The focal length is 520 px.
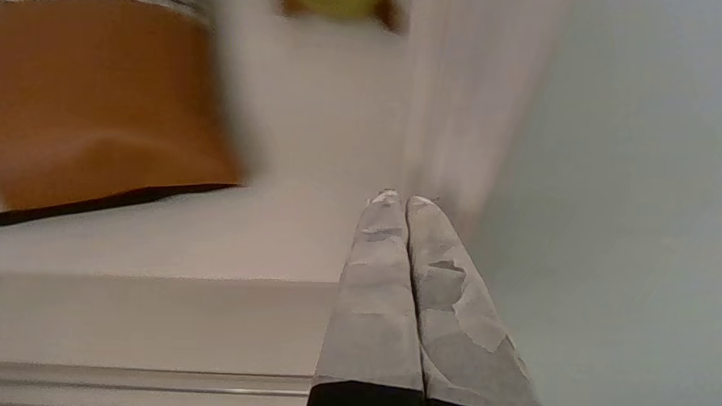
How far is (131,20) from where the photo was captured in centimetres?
47.8

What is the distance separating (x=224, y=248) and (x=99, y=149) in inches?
5.30

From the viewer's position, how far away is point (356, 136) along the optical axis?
1.763ft

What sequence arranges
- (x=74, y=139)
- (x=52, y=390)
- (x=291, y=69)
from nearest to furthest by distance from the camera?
(x=74, y=139)
(x=291, y=69)
(x=52, y=390)

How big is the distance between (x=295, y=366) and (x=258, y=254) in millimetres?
460

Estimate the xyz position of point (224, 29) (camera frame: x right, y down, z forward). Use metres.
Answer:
(-0.150, -0.190, 0.579)

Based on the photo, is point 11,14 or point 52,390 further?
point 52,390

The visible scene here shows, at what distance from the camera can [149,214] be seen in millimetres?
496

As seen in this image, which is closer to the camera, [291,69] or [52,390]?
[291,69]

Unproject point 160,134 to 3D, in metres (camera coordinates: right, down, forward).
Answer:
(-0.169, -0.058, 0.438)

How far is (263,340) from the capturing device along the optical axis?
2.926 feet

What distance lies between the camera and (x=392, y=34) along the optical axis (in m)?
0.586

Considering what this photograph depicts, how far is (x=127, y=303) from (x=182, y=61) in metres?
0.595

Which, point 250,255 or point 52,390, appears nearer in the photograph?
point 250,255

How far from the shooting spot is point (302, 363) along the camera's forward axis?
2.874ft

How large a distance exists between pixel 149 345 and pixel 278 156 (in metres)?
0.543

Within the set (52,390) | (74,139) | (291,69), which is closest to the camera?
(74,139)

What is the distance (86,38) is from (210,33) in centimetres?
11.8

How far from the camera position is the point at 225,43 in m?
0.583

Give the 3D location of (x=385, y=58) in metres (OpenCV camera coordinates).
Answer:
(0.028, -0.160, 0.588)

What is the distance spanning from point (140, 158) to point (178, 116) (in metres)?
0.049

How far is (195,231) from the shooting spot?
0.488 m

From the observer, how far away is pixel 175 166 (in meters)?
0.443
